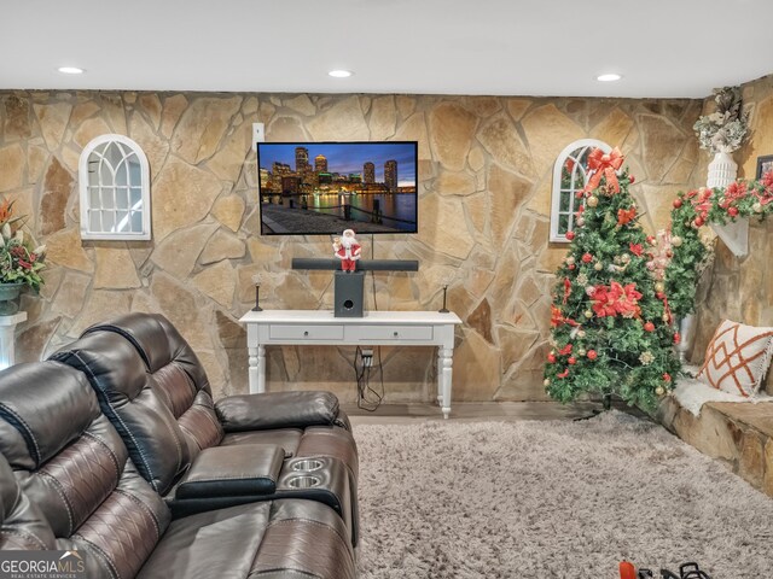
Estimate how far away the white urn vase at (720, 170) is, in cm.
393.8
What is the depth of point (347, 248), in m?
4.262
